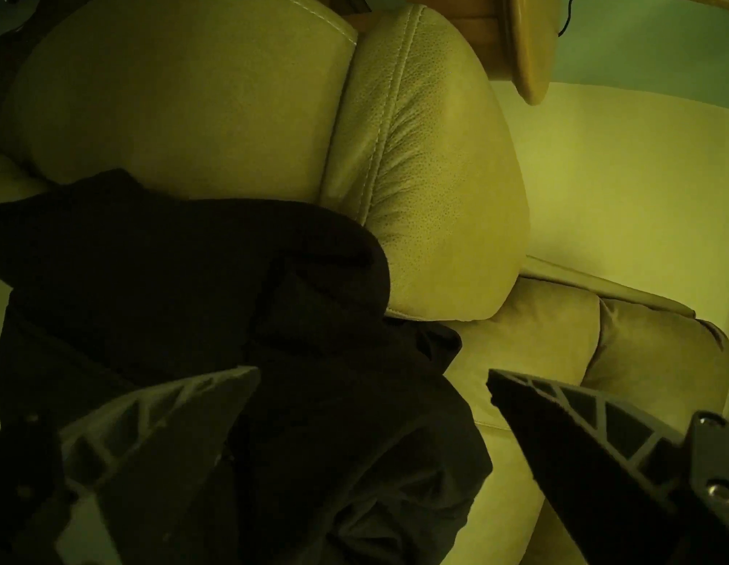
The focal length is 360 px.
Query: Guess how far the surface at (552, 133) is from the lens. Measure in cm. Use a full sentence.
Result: Relative to the camera, the surface at (552, 133) sits at a depth of 112.8 cm.
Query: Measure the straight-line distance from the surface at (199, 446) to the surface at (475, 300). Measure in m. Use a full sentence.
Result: The real-world distance between the surface at (199, 446) and the surface at (475, 300) is approximately 0.286 m.
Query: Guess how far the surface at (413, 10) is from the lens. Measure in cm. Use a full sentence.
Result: In this image, the depth of the surface at (413, 10) is roughly 17.8 cm.
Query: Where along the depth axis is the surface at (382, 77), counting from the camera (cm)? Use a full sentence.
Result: From the viewpoint of this photo, the surface at (382, 77) is 17.5 cm away.
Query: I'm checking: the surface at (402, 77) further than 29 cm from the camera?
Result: nope
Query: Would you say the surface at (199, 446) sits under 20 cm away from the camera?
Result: yep
